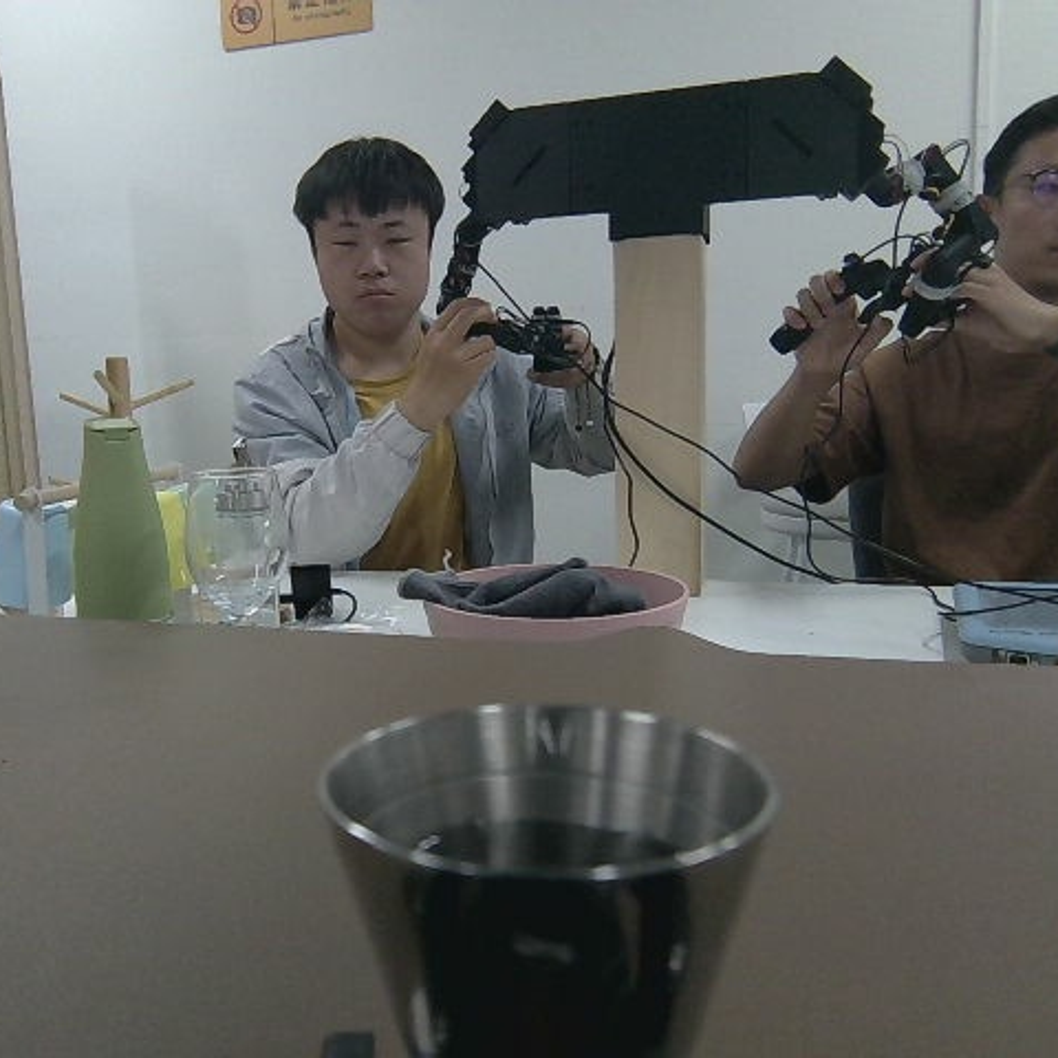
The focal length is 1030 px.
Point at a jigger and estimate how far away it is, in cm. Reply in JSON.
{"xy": [547, 882], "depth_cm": 8.6}
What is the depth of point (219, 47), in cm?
251.6
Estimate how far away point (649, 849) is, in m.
0.12
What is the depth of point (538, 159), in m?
1.13
